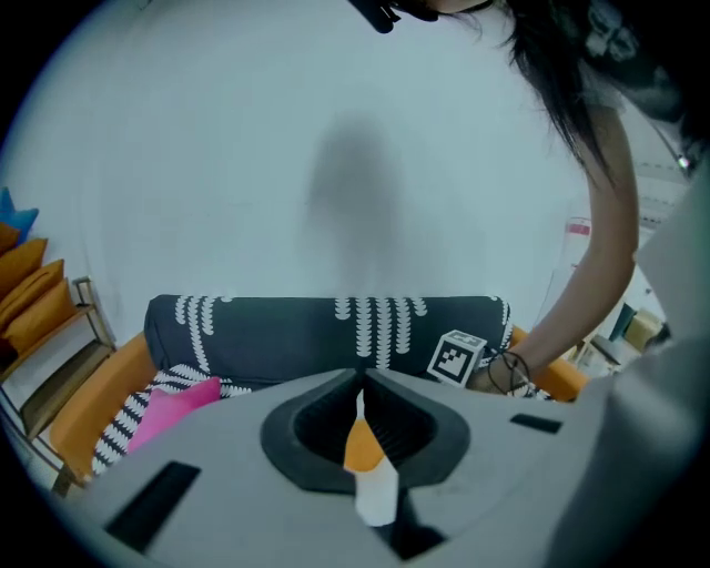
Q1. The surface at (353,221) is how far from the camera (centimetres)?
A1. 47.9 cm

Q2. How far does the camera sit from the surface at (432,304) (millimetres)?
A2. 566 mm

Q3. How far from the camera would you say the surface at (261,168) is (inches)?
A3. 15.2 in

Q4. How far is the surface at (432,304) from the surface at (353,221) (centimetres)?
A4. 39.2 cm

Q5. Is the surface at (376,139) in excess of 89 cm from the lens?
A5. No

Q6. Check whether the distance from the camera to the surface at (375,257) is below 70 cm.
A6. Yes

